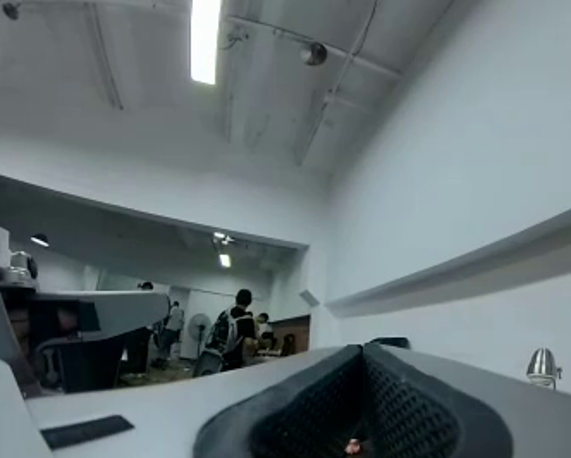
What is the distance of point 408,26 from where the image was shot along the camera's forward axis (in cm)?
143.5

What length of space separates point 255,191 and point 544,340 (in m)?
2.97

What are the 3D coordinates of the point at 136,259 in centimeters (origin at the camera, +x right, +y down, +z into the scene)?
(-342.3, 68.3, 587.8)

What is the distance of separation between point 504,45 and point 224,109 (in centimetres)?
288.4

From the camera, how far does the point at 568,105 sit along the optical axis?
465 millimetres

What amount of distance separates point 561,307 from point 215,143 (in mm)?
3534

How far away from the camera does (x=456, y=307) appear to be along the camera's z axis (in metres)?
1.05

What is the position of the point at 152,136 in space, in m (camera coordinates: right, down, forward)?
(-1.711, -1.118, 3.158)

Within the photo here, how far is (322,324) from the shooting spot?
270.4cm

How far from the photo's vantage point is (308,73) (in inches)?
87.50

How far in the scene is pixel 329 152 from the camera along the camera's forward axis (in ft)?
9.81

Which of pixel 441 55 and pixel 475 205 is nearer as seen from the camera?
pixel 475 205

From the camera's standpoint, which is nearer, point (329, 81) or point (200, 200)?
point (329, 81)

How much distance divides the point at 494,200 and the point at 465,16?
1232 millimetres

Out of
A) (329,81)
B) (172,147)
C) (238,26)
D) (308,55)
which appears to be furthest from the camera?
(172,147)

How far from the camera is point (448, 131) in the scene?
1121 mm

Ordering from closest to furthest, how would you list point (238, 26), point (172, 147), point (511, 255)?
point (511, 255) < point (238, 26) < point (172, 147)

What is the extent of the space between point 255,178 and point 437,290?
98.32 inches

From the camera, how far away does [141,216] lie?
298.4cm

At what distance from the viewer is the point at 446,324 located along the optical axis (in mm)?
1106

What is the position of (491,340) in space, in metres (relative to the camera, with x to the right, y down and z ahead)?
(0.822, 0.484, 0.811)

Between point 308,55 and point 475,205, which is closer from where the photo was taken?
point 475,205

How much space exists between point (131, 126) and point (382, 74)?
3.08 metres
